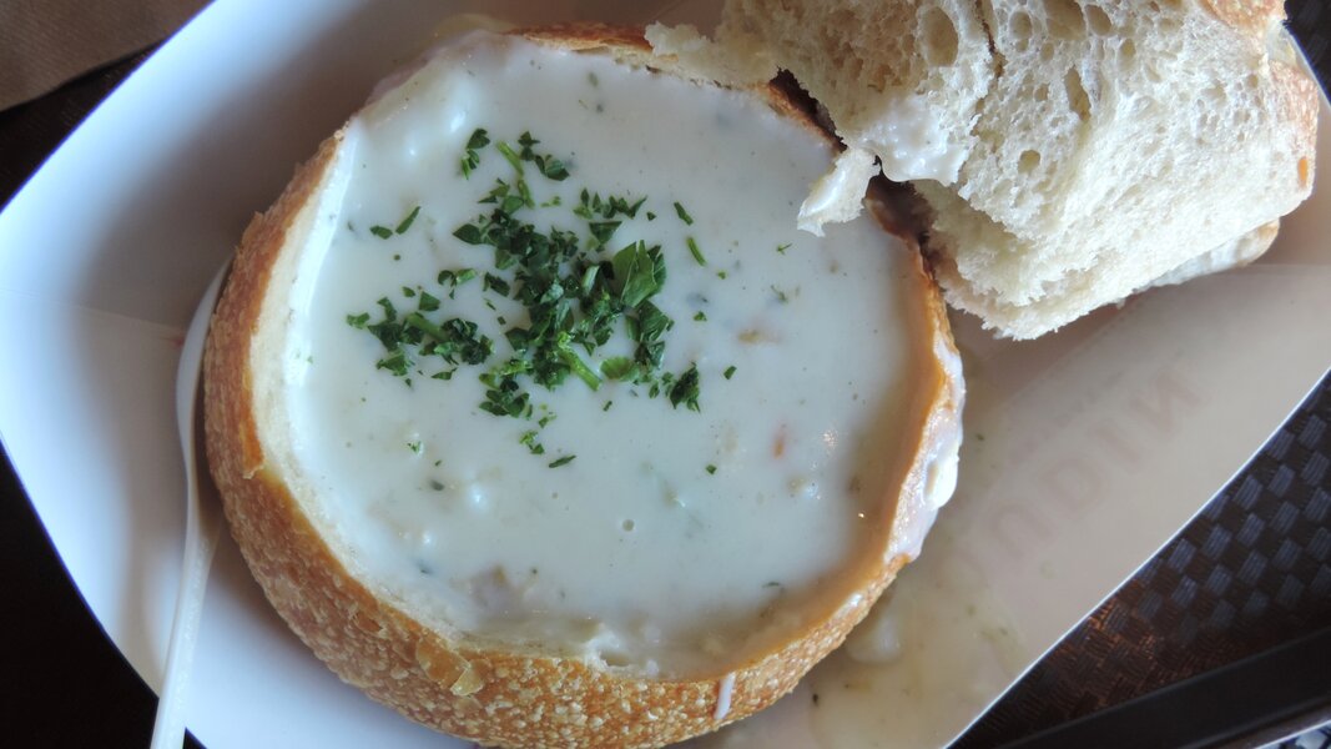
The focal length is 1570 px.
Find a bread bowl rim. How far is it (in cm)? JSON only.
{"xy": [428, 653], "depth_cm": 26.2}
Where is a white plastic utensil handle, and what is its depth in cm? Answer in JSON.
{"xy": [192, 533], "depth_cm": 27.6}
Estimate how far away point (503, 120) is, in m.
0.274
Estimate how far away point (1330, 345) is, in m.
0.299
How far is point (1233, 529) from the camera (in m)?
0.326
